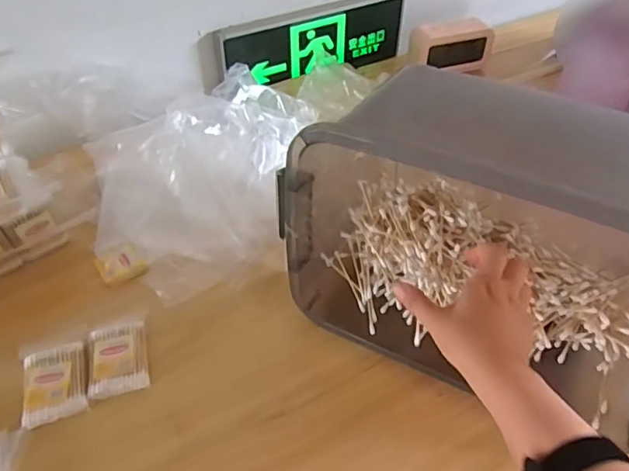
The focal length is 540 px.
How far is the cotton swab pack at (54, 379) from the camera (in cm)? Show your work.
Endpoints: (53, 345), (53, 422)
Actual size ≈ 7.6 cm
Apparent size = 422 − 345 = 77 px
Distance = focal length × actual size / apparent size = 540 × 7.6 / 77 = 53.3 cm
